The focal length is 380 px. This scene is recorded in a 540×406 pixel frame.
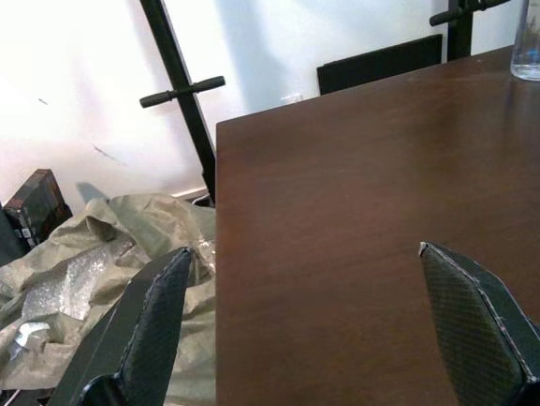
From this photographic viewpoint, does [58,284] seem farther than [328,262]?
Yes

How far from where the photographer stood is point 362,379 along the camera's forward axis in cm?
19.4

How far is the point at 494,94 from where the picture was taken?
0.426 meters

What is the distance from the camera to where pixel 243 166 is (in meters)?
0.428

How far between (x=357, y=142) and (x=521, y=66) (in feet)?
0.710

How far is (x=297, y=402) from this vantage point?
0.193 metres

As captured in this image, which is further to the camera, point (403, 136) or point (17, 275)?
point (17, 275)

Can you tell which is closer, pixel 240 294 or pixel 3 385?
pixel 240 294

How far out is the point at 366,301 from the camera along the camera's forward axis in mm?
235

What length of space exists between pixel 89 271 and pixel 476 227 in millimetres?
794

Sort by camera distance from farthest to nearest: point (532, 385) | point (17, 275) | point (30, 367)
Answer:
point (17, 275), point (30, 367), point (532, 385)

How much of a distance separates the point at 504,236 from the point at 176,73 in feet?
3.245

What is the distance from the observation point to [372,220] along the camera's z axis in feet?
0.980

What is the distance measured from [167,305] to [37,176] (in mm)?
1375

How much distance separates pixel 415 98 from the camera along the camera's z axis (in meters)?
0.469

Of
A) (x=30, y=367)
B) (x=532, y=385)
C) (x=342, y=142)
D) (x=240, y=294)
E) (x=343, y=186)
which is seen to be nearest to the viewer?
(x=532, y=385)

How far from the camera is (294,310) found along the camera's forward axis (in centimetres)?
24.4

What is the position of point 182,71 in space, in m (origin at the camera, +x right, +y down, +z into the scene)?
(-0.242, -0.365, 1.070)

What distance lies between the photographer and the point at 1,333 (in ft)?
2.177

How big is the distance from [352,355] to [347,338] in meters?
0.011

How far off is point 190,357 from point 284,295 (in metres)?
0.488

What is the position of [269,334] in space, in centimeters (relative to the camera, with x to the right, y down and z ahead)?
(-0.1, 8.1, 23.4)

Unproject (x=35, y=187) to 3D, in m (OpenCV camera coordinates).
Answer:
(-0.737, -0.050, 1.201)
